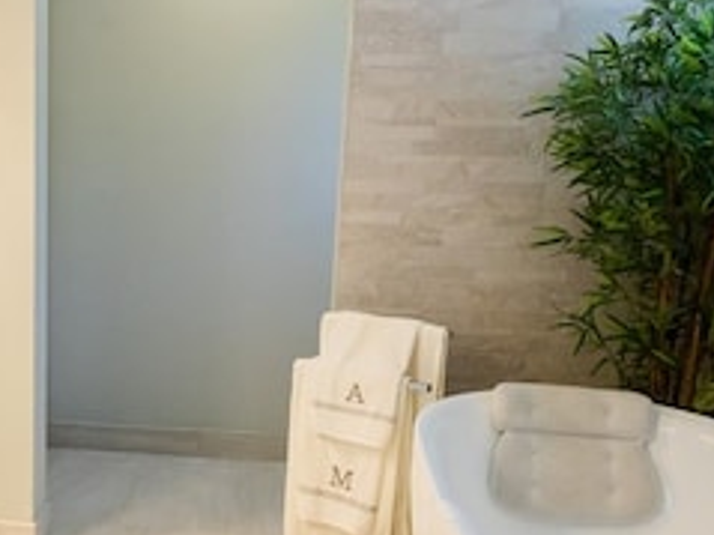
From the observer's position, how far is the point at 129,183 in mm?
3514

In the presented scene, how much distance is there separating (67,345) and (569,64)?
2309 millimetres

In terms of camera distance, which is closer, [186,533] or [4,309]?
[4,309]

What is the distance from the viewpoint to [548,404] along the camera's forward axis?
7.61 feet

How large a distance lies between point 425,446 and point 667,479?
695mm

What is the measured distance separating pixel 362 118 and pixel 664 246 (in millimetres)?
874

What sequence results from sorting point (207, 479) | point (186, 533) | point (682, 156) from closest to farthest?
point (682, 156) → point (186, 533) → point (207, 479)

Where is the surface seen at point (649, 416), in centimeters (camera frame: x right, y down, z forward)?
(70, 39, 235)

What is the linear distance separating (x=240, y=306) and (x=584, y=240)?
1599 mm

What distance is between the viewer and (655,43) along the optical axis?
2292 millimetres

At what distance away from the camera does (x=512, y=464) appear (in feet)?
7.60

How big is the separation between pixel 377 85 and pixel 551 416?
1.07 m

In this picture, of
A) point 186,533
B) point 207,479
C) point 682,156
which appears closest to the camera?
point 682,156

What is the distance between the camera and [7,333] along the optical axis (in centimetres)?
241

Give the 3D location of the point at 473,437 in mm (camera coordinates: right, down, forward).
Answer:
(275, 452, 2262)

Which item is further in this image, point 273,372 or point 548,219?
point 273,372

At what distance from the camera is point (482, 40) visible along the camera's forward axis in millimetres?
2607

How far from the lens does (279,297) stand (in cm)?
363

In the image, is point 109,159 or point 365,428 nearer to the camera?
point 365,428

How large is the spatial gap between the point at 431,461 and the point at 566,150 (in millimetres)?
946

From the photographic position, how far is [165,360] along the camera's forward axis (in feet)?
11.8

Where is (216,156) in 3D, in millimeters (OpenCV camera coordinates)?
(-632, -483, 3545)

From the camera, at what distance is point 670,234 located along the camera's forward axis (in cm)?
237
